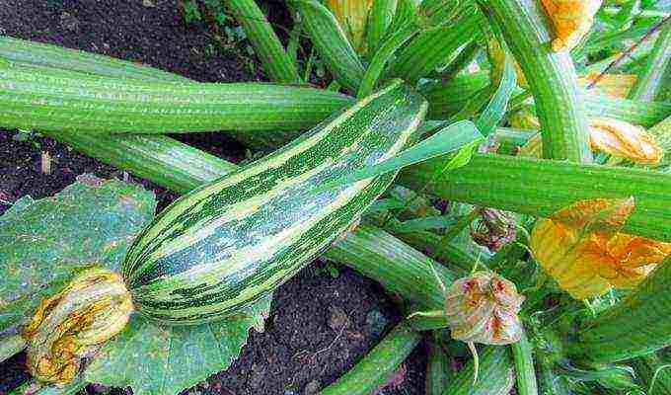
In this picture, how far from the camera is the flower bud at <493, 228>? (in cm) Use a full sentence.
Relative to the camera, the flower bud at <493, 228> sits at a depth of 92.7 cm.
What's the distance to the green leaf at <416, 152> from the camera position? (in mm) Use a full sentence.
The range from the camera to the green leaf at <416, 152> is 699 mm.
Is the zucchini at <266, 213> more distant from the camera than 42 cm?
Yes
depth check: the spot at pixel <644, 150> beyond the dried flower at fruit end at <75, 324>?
Yes
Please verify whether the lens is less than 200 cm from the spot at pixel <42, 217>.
Yes
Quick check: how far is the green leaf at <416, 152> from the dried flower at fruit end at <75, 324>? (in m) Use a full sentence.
The green leaf at <416, 152> and the dried flower at fruit end at <75, 324> are 0.248 m apart.
